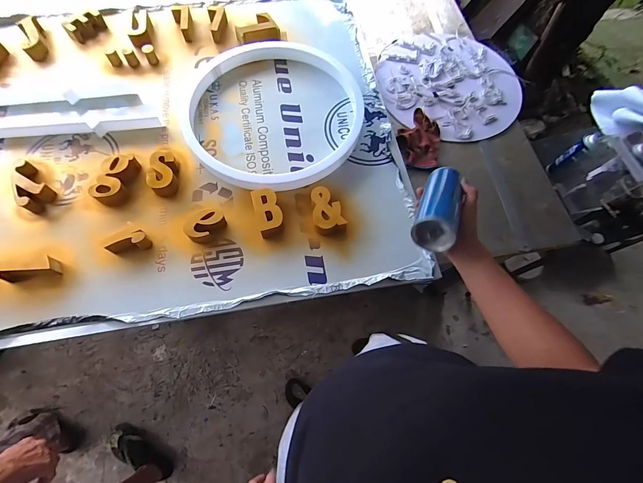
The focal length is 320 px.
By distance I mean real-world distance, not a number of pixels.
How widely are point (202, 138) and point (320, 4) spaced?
70.1cm

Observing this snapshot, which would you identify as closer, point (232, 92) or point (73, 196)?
point (73, 196)

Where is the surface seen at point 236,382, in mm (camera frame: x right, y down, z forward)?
(-366, 597, 1373)

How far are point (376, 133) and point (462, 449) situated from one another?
2.520 ft

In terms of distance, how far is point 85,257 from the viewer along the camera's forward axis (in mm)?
738

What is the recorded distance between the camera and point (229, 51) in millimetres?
1017

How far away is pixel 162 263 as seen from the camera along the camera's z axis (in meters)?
0.740

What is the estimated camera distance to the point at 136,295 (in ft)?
2.331

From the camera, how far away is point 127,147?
2.817 ft

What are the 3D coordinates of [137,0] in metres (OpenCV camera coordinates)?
(-0.699, -0.914, 1.158)

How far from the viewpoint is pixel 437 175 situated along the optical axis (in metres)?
0.582

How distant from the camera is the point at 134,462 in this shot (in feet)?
4.069

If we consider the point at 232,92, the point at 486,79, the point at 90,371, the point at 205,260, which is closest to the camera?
the point at 205,260

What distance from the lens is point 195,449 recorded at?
1286 mm

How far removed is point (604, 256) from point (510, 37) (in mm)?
1369

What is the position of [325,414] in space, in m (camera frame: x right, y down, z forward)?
(0.005, 0.233, 0.442)

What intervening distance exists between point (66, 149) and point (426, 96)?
1.062 metres

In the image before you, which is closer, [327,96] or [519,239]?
[519,239]

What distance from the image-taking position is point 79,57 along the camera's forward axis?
1.001 meters

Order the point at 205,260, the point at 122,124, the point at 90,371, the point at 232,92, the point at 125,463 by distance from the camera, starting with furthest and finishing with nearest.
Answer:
the point at 90,371 > the point at 125,463 > the point at 232,92 > the point at 122,124 > the point at 205,260

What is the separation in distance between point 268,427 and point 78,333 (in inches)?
35.44

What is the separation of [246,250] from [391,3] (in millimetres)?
1135

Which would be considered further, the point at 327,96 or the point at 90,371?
the point at 90,371
